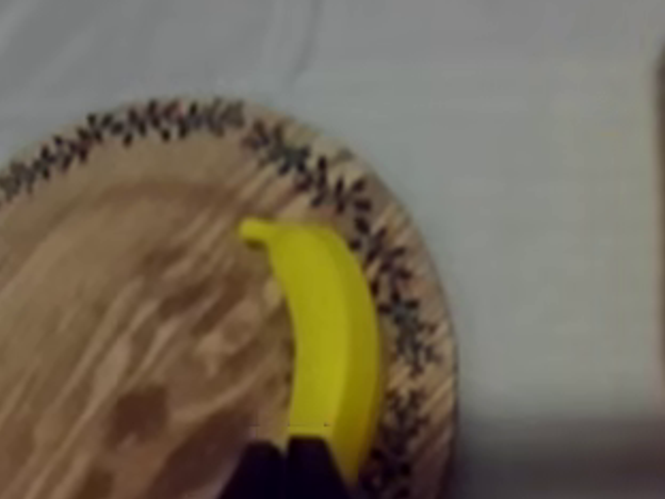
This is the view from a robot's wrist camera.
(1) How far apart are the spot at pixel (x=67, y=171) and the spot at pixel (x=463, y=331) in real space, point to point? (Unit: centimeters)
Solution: Roughly 22.1 centimeters.
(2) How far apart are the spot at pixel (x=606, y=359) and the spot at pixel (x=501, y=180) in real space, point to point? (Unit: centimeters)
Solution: Roughly 9.4 centimeters.
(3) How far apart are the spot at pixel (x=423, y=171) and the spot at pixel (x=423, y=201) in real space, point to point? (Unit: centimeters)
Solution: Roughly 1.5 centimeters.
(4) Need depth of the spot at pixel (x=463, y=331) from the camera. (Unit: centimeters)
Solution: Roughly 34.7 centimeters.
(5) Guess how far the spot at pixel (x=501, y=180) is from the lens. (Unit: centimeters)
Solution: Roughly 37.0 centimeters.
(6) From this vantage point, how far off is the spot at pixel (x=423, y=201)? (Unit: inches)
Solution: Roughly 14.7 inches.
